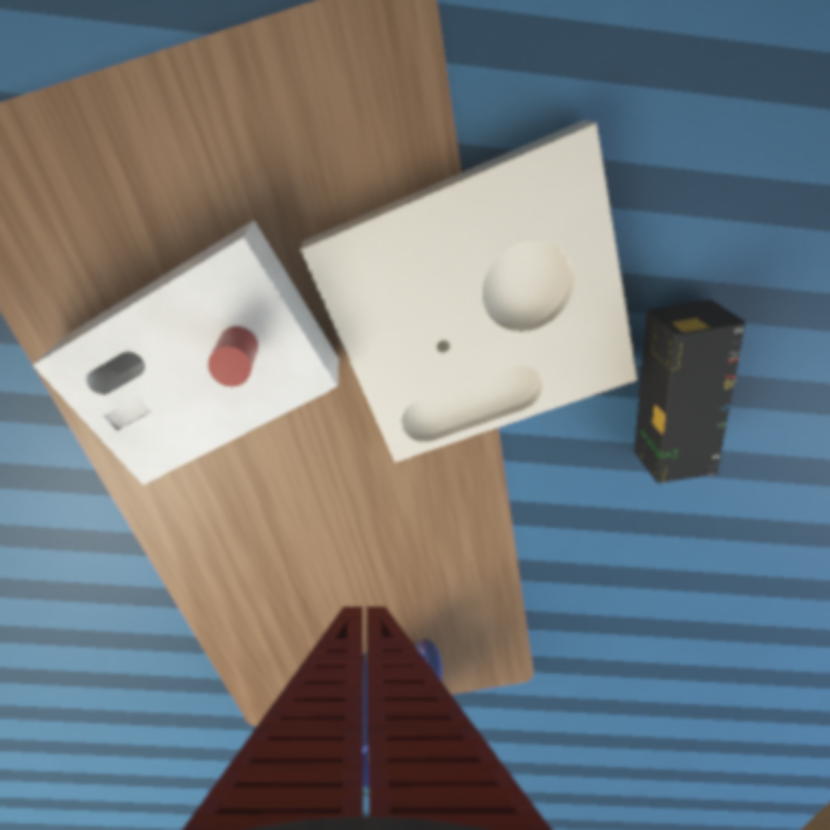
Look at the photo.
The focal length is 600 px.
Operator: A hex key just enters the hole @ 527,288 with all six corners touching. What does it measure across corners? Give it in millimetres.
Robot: 45
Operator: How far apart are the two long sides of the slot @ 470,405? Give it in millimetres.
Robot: 28
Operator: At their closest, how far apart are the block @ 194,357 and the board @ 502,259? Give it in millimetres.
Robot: 8
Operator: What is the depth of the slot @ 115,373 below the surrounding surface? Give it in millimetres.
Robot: 28
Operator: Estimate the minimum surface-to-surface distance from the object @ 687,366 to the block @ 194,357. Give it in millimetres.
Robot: 167
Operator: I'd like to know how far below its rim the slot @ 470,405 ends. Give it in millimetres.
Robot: 8
